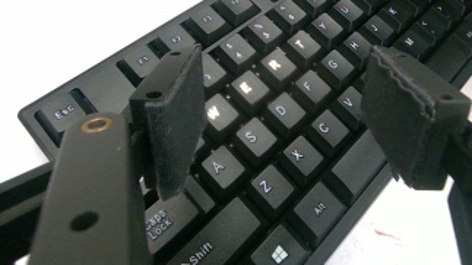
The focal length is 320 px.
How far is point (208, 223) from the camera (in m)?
0.12
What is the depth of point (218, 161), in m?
0.13
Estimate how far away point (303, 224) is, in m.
0.12
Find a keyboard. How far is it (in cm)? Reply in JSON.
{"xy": [290, 177], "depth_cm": 13.3}
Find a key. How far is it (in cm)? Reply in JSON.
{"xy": [271, 188], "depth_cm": 12.7}
